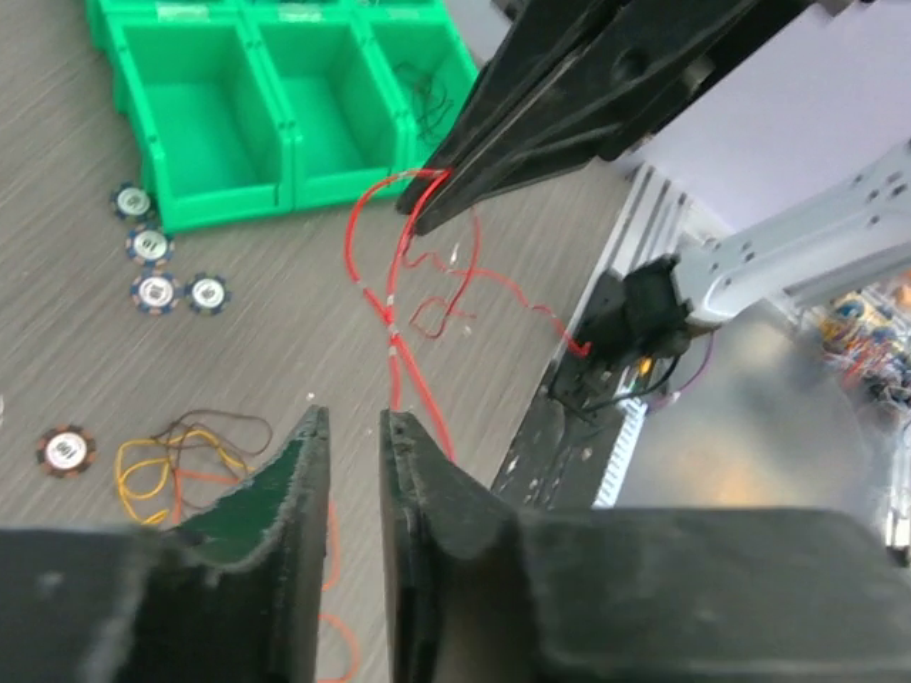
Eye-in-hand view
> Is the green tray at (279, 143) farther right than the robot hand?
No.
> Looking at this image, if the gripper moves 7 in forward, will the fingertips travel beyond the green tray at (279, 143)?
No.
